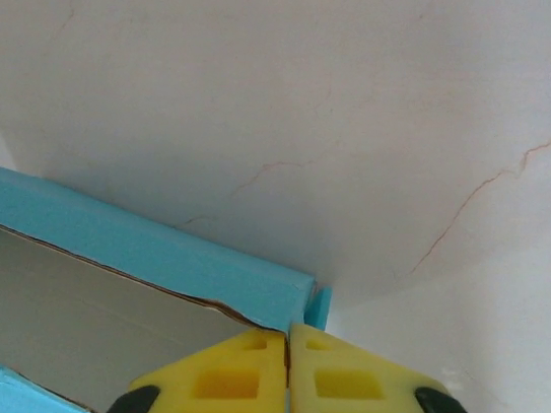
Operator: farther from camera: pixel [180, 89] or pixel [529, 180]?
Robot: Pixel [180, 89].
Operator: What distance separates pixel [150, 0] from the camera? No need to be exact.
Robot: 24 cm.
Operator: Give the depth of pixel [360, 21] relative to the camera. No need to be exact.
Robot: 22 cm.
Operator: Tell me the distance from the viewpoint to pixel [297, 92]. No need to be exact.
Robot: 23 cm.
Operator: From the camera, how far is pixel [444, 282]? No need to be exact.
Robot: 22 cm.
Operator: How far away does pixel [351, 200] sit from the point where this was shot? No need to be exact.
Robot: 23 cm.
